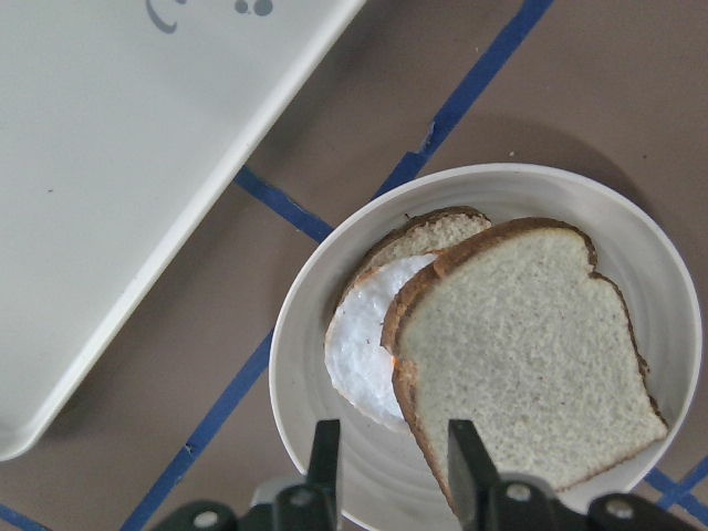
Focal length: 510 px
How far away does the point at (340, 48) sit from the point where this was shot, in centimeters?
about 21.3 cm
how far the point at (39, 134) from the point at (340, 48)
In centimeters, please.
about 13.5 cm
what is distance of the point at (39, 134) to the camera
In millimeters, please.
about 221 mm
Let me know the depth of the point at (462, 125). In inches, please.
about 8.8 in
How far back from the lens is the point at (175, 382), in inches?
about 10.2 in
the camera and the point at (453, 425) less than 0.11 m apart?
no
